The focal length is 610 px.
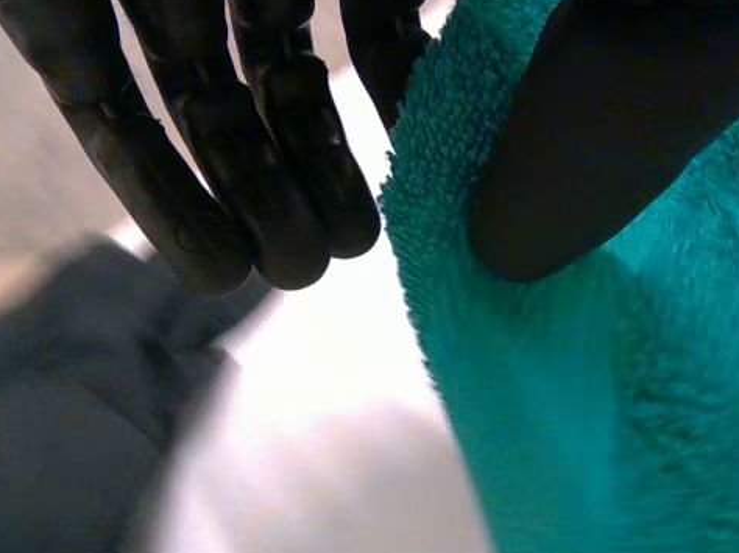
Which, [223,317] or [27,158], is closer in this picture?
[223,317]

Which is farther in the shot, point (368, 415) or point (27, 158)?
point (27, 158)

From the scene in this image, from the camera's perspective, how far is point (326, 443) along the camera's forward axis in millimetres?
292

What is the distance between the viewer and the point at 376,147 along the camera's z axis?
520 millimetres

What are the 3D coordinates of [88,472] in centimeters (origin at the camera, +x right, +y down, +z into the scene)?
(-11.2, 7.8, 23.8)

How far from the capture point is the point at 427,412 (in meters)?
0.290

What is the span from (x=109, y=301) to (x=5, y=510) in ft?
0.483

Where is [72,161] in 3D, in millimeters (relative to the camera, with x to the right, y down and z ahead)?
(-274, -106, 562)

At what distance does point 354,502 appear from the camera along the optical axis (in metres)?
0.266

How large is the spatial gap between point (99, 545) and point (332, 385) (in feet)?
0.431

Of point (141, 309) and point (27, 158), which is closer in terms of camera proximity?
point (141, 309)

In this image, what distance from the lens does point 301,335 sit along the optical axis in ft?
1.156

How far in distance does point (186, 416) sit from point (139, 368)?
0.037m

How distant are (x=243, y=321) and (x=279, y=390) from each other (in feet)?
0.210

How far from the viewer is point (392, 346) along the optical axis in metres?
0.325

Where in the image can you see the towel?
(671,447)

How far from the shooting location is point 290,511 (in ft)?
0.886

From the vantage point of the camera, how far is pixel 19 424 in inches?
9.61

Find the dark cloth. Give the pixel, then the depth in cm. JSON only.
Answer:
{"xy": [2, 479], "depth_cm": 21.7}
